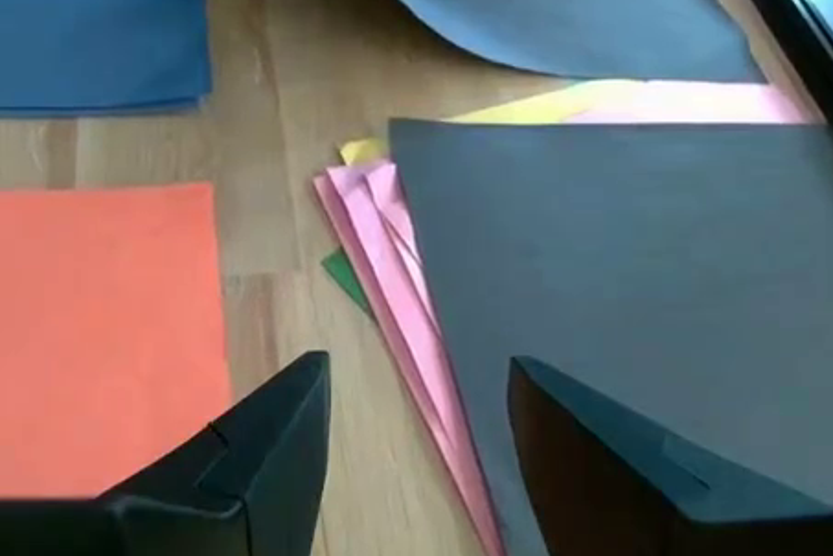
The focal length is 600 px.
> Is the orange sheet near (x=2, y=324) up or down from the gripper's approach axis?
Shift down.
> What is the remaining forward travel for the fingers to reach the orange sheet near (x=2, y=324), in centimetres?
9.4 centimetres forward.
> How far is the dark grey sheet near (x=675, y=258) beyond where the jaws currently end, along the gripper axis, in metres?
0.188 metres along the approach axis.
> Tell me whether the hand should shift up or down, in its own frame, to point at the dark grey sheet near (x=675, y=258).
It's down.
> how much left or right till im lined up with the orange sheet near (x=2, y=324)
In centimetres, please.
Just about 14.0 centimetres left.
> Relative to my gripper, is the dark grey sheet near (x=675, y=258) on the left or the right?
Right.
